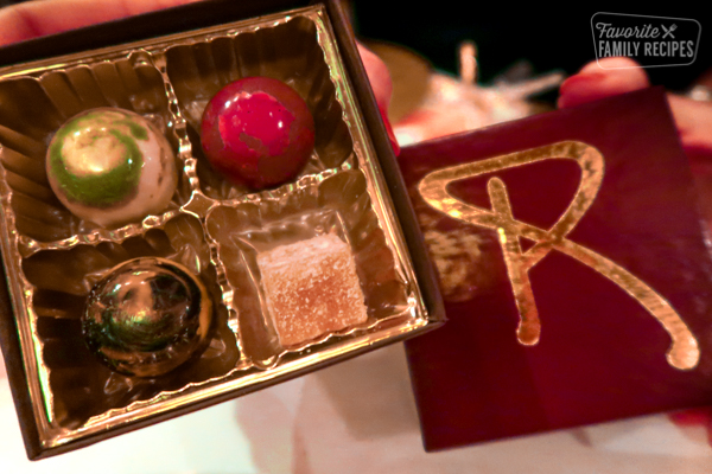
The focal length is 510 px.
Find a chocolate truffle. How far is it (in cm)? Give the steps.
Position in the image: (112, 167)
Endpoints: (48, 149), (176, 185)
Size in pixels = √((176 - 48)² + (185 - 149)²) = 133 px
Physical size ≈ 2.8 cm
Depth = focal length × physical size / size in pixels = 510 × 2.8 / 133 = 10.7 cm
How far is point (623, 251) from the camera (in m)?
0.118
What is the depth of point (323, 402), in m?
0.131
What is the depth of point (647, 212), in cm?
11.9
